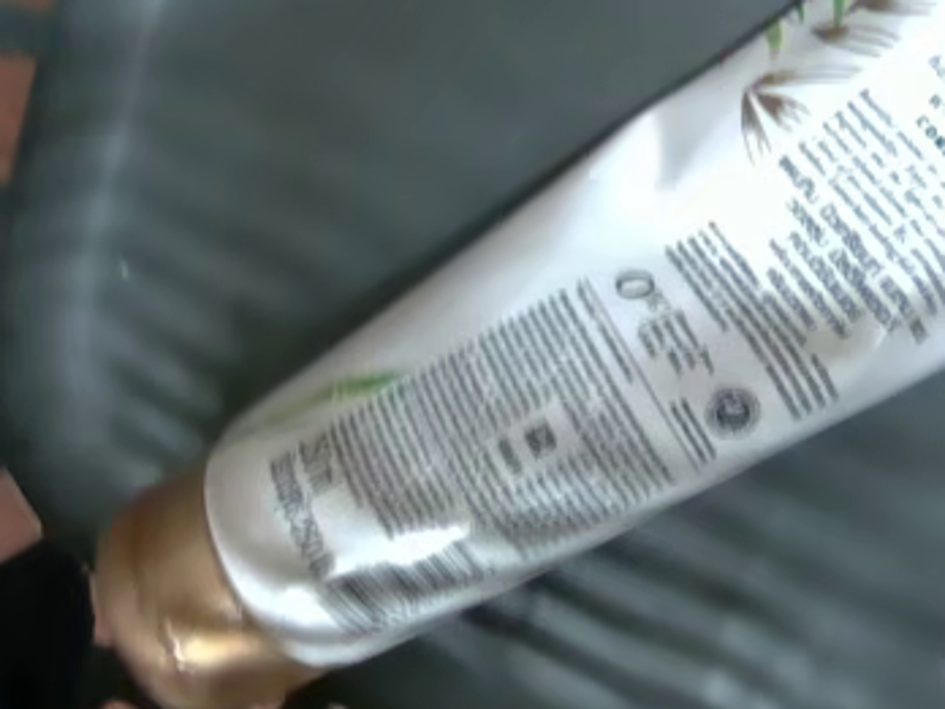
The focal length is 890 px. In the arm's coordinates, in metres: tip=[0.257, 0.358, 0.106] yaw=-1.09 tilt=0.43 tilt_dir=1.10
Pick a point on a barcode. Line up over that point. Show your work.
Barcode: at (378, 593)
Spot straight below the gripper: (578, 457)
Gap right in the image ≈ -0.034 m
Gap up in the image ≈ -0.025 m
Image right, in the arm's axes = (cos(yaw), sin(yaw)) = (cos(-1.09), sin(-1.09)) = (0.462, -0.887)
Image up, in the arm's axes = (-sin(yaw), cos(yaw)) = (0.887, 0.462)
Move = gap right × image right + gap up × image up = -0.034 × (0.462, -0.887) + (-0.025) × (0.887, 0.462) = (-0.038, 0.019) m
Goal = tip + move = (0.257, 0.358) + (-0.038, 0.019) = (0.219, 0.377) m
Distance to move = √((-0.038)² + 0.019²) = 0.042 m
Already lined up (within 0.02 m)? 0.042 ≥ 0.02, so no
